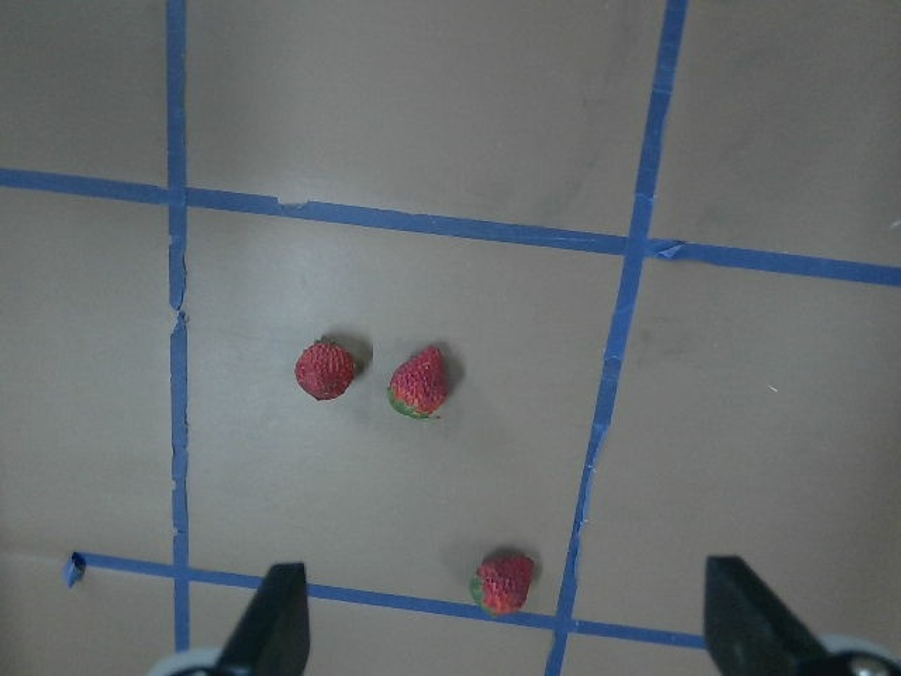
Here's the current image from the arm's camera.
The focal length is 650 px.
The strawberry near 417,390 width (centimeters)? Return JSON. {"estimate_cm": 3.4}
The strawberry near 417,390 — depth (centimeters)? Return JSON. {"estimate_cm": 34.0}
